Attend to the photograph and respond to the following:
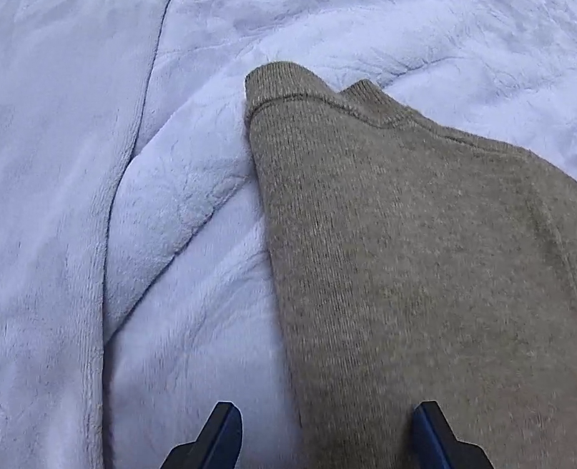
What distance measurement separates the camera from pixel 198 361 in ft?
0.460

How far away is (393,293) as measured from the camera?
123mm

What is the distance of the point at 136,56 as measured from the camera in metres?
0.199

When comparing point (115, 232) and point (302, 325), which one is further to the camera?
point (115, 232)

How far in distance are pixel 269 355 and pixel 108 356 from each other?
0.214ft

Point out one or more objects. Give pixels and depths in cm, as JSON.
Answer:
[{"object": "taupe knit sweater", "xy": [448, 291], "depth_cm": 13.0}]

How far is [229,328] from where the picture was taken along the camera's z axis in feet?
0.483

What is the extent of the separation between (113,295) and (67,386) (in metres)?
0.041

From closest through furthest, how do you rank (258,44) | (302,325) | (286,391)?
(302,325), (286,391), (258,44)

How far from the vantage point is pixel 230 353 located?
5.65 inches

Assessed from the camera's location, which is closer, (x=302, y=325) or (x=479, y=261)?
(x=302, y=325)

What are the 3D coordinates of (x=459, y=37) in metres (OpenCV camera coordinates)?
(0.120, -0.154, 0.242)

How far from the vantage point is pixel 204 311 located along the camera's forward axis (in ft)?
0.484

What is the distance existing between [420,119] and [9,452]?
237mm

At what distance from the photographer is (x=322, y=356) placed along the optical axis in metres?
0.112

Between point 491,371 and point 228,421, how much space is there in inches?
3.73

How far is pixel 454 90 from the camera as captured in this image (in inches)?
8.79

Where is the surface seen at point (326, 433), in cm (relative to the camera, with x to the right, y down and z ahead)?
(1.1, 5.8, 10.1)
